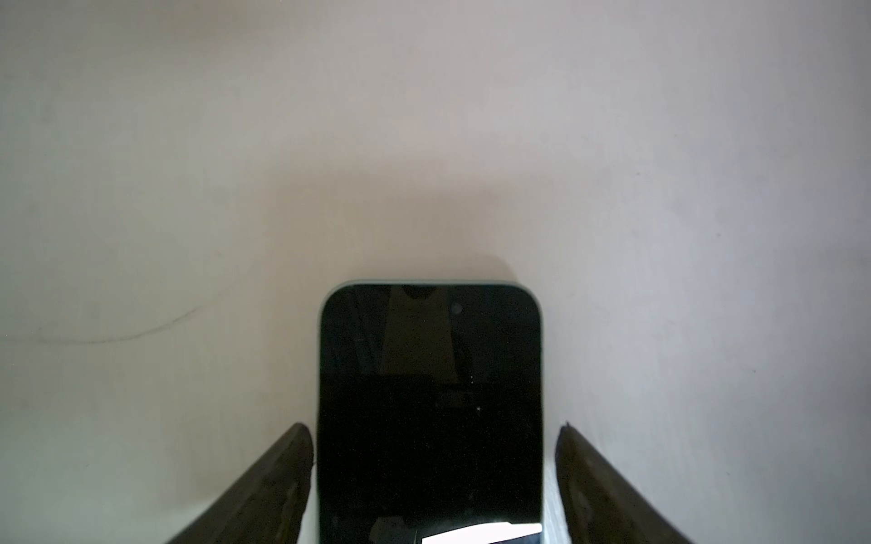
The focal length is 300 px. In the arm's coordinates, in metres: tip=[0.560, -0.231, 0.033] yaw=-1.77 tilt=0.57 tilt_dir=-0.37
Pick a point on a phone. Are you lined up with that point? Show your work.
Phone: pixel (428, 448)
Spot straight below the gripper: (433, 435)
Error right in the image: about -0.001 m
Error up in the image: about -0.004 m
Image right, in the arm's axes = (cos(yaw), sin(yaw)) = (cos(-1.77), sin(-1.77)) = (-0.198, -0.980)
Image up, in the arm's axes = (-sin(yaw), cos(yaw)) = (0.980, -0.198)
Move = error right * image right + error up * image up = -0.001 * (-0.198, -0.980) + (-0.004) * (0.980, -0.198) = (-0.004, 0.002) m
Goal = tip + move = (0.560, -0.231) + (-0.004, 0.002) = (0.556, -0.229) m
Distance to move = sqrt((-0.004)^2 + 0.002^2) = 0.004 m
Lined up (within 0.02 m)? 0.004 < 0.02, so yes
